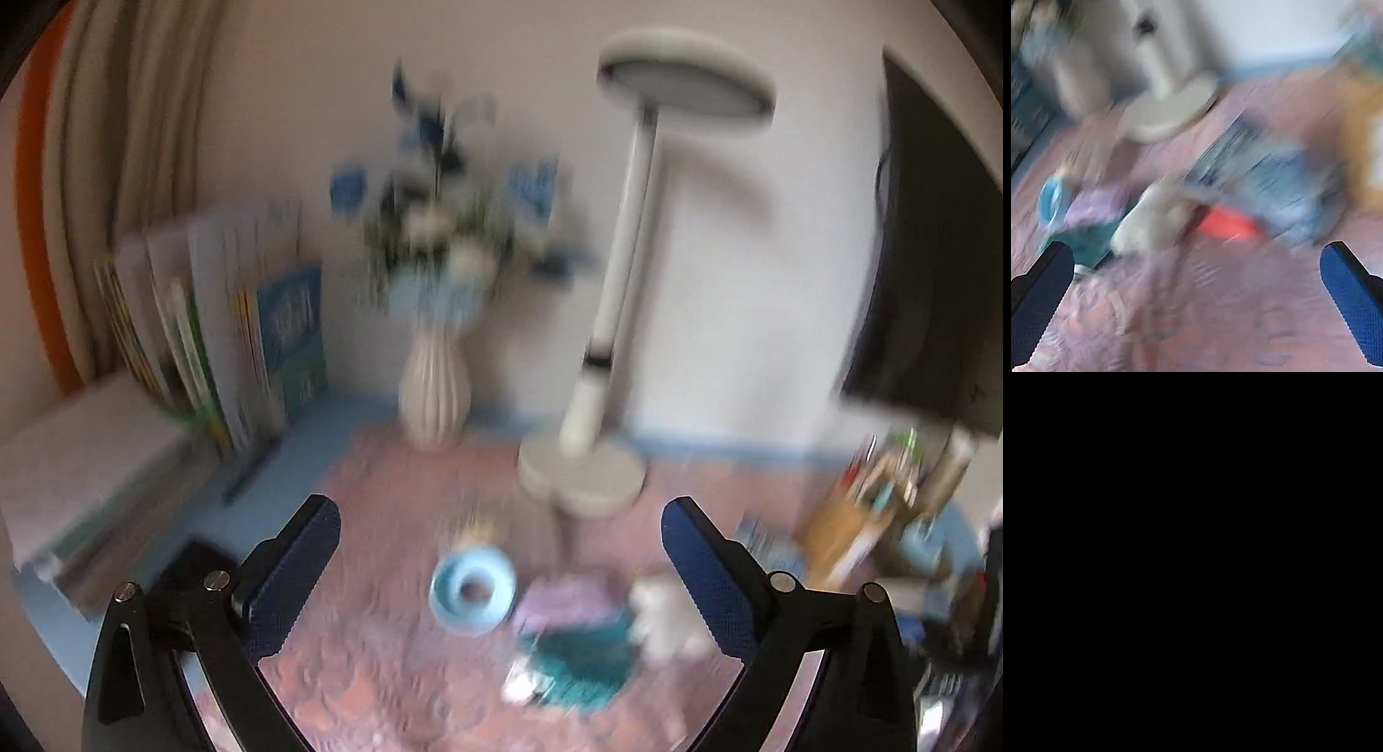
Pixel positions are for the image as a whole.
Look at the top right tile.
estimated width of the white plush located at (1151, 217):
8.0 cm
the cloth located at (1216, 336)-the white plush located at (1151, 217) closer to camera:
The cloth
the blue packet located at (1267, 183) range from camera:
22.8 cm
